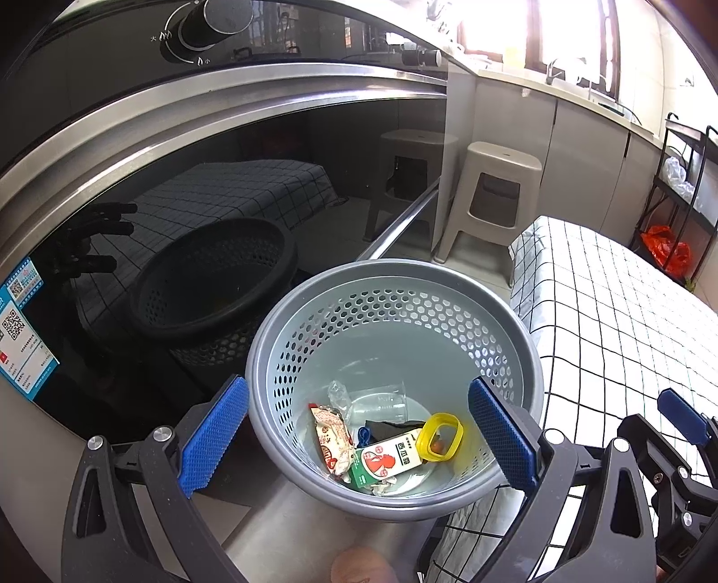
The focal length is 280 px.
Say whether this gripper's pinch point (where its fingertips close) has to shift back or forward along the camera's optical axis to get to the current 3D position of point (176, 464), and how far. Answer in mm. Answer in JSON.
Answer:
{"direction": "back", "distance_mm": 77}

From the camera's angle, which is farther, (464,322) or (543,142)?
(543,142)

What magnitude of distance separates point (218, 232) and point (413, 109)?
40.8cm

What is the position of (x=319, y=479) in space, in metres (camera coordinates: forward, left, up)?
(0.140, 0.025, -0.110)

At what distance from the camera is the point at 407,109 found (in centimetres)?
39.2

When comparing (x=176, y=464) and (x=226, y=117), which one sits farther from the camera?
(x=226, y=117)

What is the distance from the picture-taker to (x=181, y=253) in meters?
0.373

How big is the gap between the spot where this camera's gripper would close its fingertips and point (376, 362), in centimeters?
26.4

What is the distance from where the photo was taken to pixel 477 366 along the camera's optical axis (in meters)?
0.298

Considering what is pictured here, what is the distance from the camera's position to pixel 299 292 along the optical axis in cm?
27.0

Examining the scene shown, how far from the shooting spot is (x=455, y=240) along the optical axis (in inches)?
44.01

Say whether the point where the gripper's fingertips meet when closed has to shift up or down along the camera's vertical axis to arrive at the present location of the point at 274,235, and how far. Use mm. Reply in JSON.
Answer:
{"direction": "up", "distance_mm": 127}

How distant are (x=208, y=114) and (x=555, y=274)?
0.444m

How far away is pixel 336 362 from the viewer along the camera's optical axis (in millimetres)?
357

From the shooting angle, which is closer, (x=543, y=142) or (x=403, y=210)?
(x=403, y=210)

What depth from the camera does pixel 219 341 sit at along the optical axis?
266 mm

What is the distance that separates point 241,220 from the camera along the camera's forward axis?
39.7 cm

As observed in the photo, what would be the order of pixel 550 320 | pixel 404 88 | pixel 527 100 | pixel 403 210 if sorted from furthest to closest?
pixel 527 100, pixel 403 210, pixel 404 88, pixel 550 320

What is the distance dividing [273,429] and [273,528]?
0.385 meters

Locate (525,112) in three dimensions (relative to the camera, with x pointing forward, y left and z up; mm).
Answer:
(756, -664, 750)

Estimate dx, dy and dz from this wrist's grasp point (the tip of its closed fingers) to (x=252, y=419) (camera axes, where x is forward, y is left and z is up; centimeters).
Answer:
(4.4, 7.7, -5.2)

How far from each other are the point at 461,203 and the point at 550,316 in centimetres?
70.9

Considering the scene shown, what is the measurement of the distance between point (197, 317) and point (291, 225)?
33.0cm

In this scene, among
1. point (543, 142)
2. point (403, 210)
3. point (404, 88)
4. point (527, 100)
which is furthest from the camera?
point (543, 142)

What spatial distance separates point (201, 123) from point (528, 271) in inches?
18.89

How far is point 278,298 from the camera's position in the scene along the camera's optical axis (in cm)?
29.8

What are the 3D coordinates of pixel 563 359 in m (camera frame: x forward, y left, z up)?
(0.225, -0.215, -0.064)
